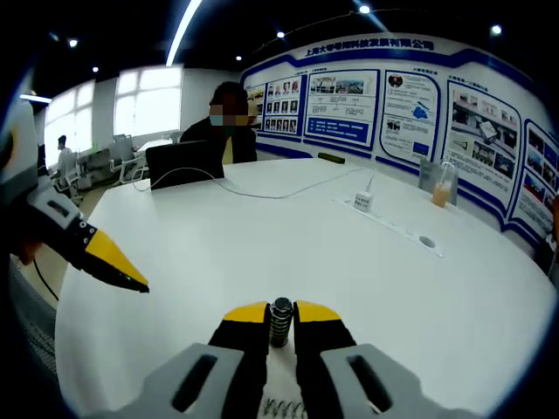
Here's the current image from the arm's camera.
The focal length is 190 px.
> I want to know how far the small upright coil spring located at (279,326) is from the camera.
108 millimeters
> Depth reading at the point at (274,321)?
107 millimeters
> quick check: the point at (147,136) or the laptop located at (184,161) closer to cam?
the laptop located at (184,161)
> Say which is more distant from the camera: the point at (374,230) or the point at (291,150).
the point at (291,150)
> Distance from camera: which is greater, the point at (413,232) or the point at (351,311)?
the point at (413,232)
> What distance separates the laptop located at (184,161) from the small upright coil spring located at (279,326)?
484 millimeters
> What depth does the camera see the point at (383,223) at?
342 millimeters
